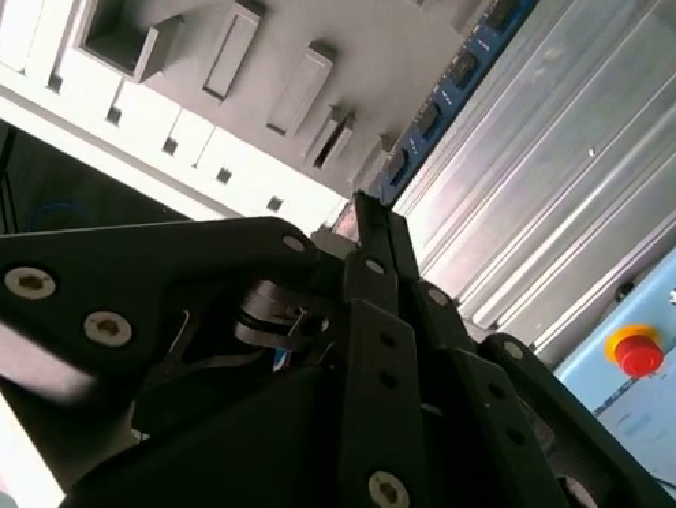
### please estimate depth for the spot at pixel (276, 175)
(1) 14.4 inches
(2) 21.5 inches
1

### Can you tell how far the spot at pixel (165, 243) is from the camera?
(1) 3.7 inches
(2) 1.8 inches
(3) 8.0 inches
1

### Which is the far one, the spot at pixel (309, 202) or the spot at pixel (92, 286)?
(1) the spot at pixel (92, 286)
(2) the spot at pixel (309, 202)
2

### what's the real distance the spot at pixel (179, 163) to the spot at pixel (402, 391)
(1) 12.3 inches
(2) 24.0 inches
1

### Which is farther away in this picture, the spot at pixel (179, 163) or the spot at pixel (402, 391)?
(1) the spot at pixel (179, 163)
(2) the spot at pixel (402, 391)
1

### camera to the spot at pixel (307, 150) distance pls
(1) 13.5 inches
(2) 4.0 inches
(3) 7.3 inches
1

### The spot at pixel (309, 202) and the spot at pixel (307, 150): distance?
(1) 16.7 inches
(2) 3.6 inches
(3) 1.7 inches
(4) 7.8 inches
3

